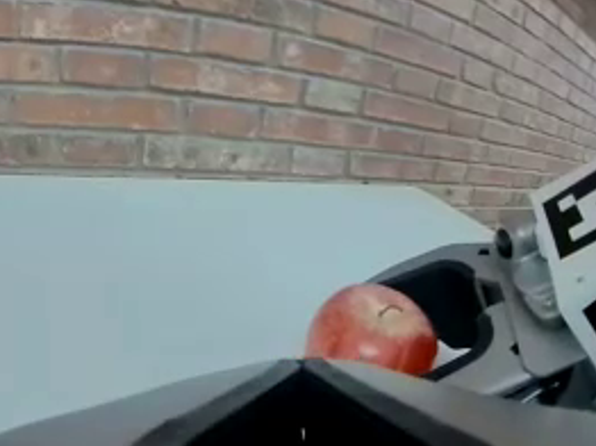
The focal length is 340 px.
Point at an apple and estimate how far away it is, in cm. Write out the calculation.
Position in the image: (369, 328)
Edges: (314, 316), (435, 336)
Span in pixels = √((435 − 314)² + (336 − 316)²) = 123 px
True span ≈ 6.9 cm
Depth = focal length × true span / span in pixels = 340 × 6.9 / 123 = 19.1 cm
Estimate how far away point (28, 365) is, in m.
0.178
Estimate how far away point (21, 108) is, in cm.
38.5
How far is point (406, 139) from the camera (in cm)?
68.8
